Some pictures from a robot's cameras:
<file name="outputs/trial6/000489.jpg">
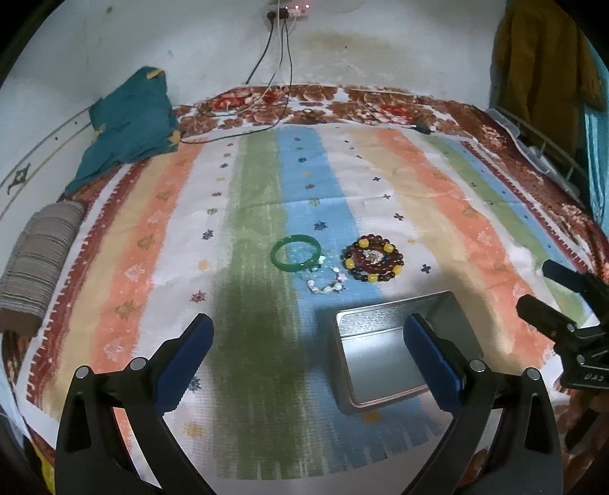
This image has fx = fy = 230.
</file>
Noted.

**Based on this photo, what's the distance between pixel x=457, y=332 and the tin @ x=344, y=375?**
Around 13.7 centimeters, point to point.

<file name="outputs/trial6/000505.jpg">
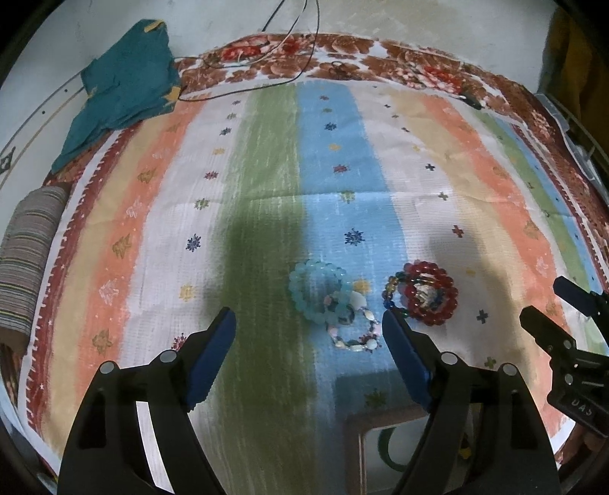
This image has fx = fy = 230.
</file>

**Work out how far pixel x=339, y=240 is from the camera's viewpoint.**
About 26.2 centimeters.

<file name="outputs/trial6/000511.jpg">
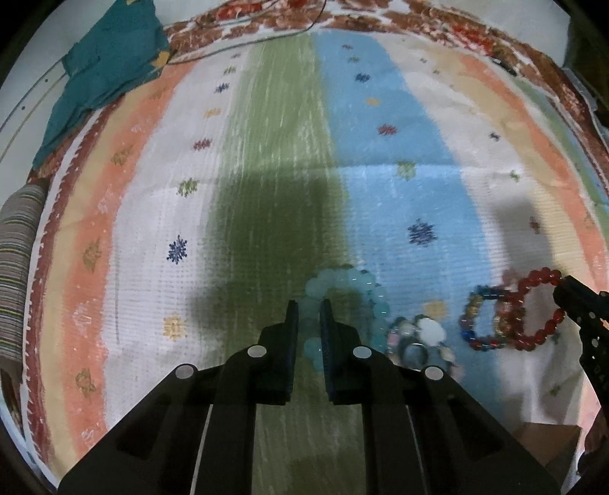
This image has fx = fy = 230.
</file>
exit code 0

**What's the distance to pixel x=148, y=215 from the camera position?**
I'd say 17.5 centimeters.

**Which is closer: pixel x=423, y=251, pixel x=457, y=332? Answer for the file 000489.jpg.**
pixel x=457, y=332

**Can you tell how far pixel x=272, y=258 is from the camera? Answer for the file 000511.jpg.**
It's roughly 15.8 centimeters from the lens.

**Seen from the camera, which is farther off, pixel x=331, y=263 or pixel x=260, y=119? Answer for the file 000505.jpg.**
Pixel x=260, y=119 is further away.

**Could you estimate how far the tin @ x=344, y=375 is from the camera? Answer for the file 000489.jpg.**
It's roughly 17.1 centimeters from the lens.

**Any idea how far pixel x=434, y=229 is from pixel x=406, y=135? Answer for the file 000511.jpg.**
The distance is about 10.3 centimeters.

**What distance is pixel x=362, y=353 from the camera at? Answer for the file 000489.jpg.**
Roughly 23.9 centimeters.

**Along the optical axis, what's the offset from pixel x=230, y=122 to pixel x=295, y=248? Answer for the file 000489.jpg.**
Approximately -34.7 centimeters.

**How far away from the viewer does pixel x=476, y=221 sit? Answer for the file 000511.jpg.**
Depth: 16.0 centimeters.

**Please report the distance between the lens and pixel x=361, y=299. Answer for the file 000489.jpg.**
It's about 29.7 centimeters away.

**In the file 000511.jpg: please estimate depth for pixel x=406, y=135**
Its depth is about 19.7 centimeters.

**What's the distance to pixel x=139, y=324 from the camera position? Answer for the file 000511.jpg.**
Around 14.2 centimeters.

